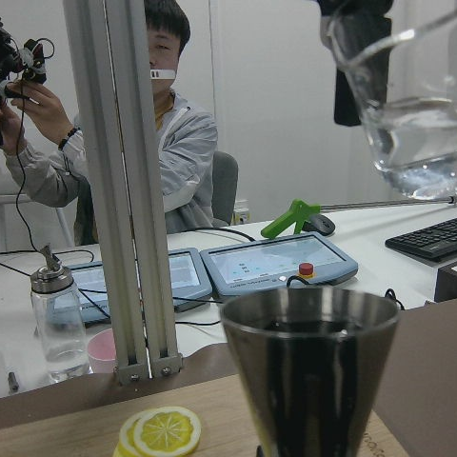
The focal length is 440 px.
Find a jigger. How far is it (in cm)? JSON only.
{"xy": [310, 347], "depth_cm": 9.5}
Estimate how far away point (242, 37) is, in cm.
229.5
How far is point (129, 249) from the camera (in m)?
0.428
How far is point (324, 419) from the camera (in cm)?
10.4
